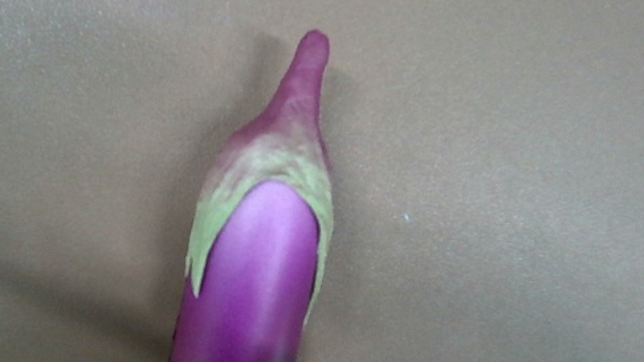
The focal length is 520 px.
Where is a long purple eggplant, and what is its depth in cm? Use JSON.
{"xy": [264, 215], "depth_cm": 12.5}
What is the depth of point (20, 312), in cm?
16.3
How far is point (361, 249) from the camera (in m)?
0.164
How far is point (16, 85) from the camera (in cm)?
14.9
